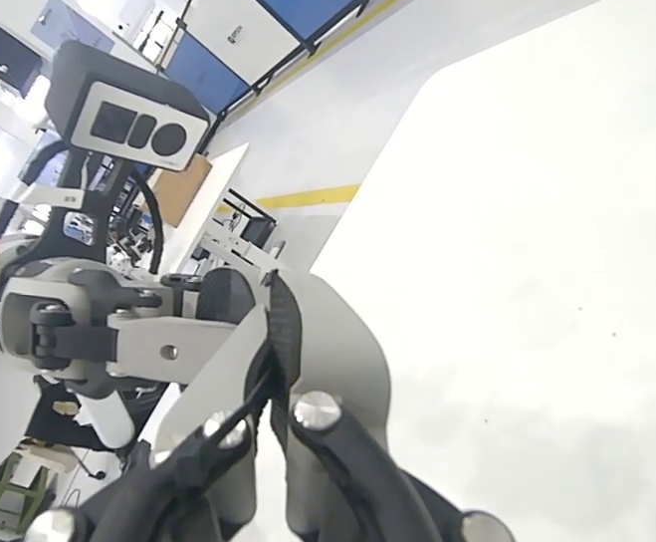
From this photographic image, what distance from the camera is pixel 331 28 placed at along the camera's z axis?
11.814 ft

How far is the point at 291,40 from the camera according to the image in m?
3.897

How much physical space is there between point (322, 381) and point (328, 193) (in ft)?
7.410

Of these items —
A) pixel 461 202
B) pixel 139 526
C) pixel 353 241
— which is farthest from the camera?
pixel 353 241

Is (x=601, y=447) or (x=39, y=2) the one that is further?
(x=39, y=2)

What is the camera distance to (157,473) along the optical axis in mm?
74

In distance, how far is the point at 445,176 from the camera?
0.499 metres

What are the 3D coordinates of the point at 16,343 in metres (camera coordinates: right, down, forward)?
(-0.139, 0.032, 0.184)

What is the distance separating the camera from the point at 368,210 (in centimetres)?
58.1

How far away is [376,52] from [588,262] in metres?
2.765

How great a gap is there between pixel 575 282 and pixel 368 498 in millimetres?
293

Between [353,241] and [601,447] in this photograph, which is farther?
[353,241]

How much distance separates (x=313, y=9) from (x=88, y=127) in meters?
3.820

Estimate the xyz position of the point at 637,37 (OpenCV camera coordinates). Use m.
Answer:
(0.243, -0.182, 0.405)

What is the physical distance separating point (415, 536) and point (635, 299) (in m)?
0.274

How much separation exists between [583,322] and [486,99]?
31.3 cm

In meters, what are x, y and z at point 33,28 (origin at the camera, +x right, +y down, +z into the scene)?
(-2.865, -2.347, 4.268)

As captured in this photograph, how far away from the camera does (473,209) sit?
0.435 meters

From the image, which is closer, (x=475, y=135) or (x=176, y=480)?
(x=176, y=480)

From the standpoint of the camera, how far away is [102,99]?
193 mm

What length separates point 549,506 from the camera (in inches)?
9.77

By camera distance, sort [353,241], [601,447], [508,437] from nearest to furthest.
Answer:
[601,447]
[508,437]
[353,241]

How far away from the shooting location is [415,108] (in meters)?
0.638
